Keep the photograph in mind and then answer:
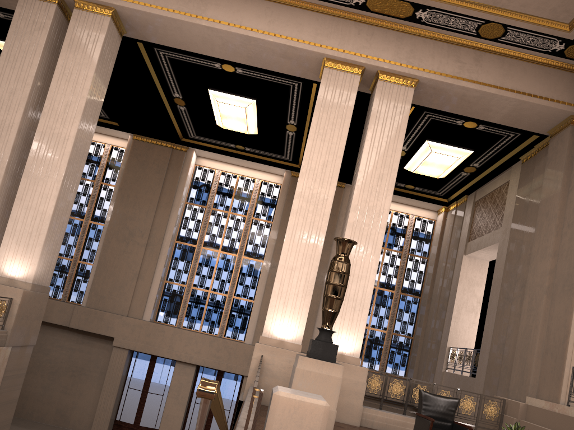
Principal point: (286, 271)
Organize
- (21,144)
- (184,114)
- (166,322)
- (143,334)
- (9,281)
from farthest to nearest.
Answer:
(166,322), (143,334), (184,114), (21,144), (9,281)

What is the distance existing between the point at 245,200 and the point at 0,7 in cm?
830

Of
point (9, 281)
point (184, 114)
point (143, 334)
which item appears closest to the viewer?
point (9, 281)

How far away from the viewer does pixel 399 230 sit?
1643 cm

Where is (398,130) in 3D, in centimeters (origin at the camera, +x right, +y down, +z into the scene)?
(205, -261, 909)

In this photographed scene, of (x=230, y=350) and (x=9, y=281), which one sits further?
(x=230, y=350)

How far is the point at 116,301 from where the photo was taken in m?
15.1

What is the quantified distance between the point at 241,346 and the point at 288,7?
363 inches

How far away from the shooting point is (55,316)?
1475cm

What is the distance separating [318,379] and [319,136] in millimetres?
4513

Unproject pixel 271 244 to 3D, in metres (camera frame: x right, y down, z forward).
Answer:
(-0.51, -0.84, 15.62)

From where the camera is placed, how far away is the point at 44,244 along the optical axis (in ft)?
28.3

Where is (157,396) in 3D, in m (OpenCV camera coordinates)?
(-3.95, 3.79, 15.03)

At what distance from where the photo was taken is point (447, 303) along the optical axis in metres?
14.1

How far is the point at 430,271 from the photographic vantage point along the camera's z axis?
15827 mm

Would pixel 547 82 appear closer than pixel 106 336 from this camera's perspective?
Yes

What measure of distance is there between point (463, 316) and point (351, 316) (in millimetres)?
6173

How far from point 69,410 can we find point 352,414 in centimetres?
1046

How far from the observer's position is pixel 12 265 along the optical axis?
8.52 meters

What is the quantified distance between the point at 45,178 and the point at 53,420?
917cm

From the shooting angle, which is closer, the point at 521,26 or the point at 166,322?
the point at 521,26

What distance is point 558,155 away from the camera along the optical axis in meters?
9.43

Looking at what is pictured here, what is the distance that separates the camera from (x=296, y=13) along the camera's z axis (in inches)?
359
